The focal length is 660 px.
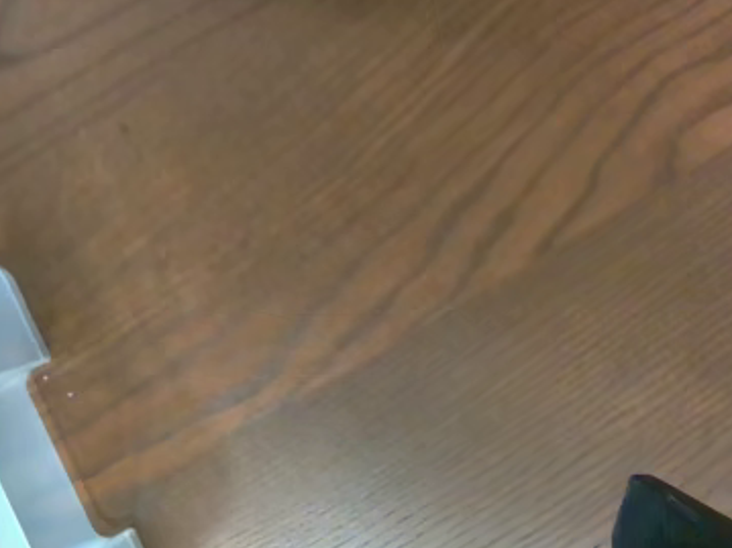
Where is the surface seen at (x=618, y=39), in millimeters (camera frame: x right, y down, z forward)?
(125, -117, 347)

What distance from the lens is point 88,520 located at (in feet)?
1.131

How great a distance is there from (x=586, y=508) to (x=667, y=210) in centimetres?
15.2

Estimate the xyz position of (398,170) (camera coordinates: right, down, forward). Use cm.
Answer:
(1.6, -5.4, 34.8)

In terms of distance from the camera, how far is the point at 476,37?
13.76 inches

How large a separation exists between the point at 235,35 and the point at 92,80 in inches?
3.33

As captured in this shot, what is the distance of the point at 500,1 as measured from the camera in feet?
1.148

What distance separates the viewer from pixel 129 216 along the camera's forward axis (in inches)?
13.90

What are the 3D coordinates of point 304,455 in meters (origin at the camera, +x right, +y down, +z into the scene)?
(-0.033, 0.095, 0.344)

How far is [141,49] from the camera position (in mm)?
356

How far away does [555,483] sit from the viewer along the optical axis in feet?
1.112

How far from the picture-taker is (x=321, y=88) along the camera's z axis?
35.2 cm

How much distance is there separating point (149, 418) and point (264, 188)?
0.139 metres

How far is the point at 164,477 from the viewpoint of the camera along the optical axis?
34.7 cm

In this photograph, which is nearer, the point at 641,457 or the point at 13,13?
the point at 641,457

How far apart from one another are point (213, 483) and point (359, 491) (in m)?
0.078

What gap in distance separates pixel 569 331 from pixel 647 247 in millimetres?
55

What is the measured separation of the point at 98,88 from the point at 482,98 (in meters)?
0.209

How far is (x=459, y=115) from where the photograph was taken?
348 millimetres
